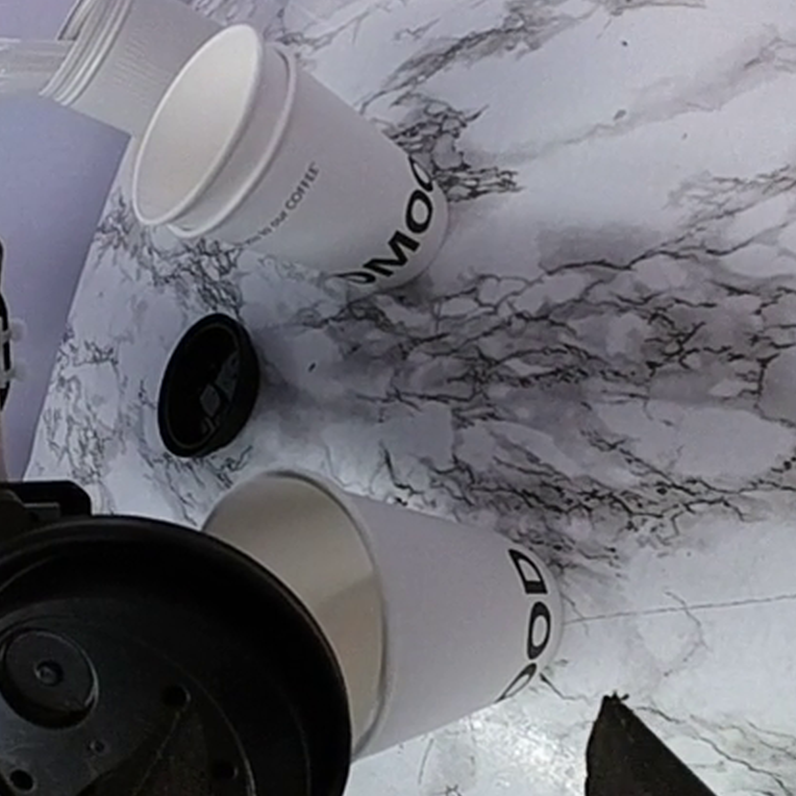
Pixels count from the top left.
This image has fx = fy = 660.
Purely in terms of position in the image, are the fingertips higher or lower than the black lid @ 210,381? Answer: lower
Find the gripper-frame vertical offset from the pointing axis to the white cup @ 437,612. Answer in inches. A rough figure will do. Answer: 1 in down
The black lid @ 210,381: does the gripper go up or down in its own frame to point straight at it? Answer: down
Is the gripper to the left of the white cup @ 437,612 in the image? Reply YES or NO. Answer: YES
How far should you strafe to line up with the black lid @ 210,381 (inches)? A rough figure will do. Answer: 5 in left
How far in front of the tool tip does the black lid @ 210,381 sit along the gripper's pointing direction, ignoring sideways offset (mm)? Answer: 322 mm
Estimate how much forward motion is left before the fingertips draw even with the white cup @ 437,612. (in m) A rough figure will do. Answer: 0.06 m
